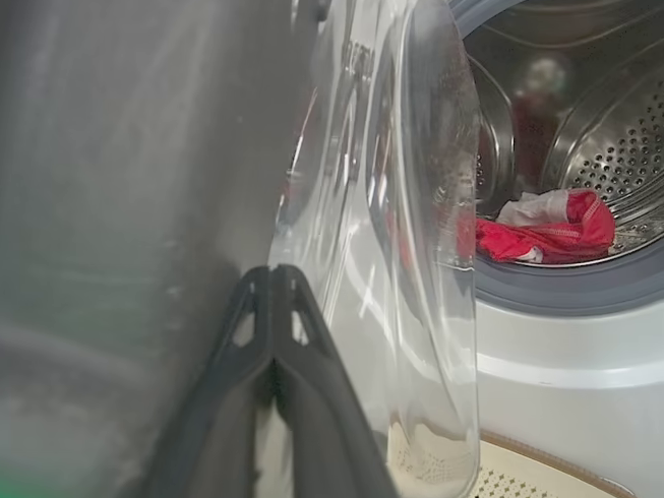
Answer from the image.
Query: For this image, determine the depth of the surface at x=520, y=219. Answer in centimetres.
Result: roughly 66.3 centimetres
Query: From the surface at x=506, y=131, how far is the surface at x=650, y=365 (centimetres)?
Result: roughly 43.1 centimetres
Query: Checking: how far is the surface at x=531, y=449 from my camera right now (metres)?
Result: roughly 0.646 metres
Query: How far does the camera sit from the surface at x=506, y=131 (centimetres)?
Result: roughly 84.5 centimetres
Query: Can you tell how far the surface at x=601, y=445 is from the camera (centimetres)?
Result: roughly 61.5 centimetres
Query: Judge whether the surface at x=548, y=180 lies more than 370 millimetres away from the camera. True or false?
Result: true
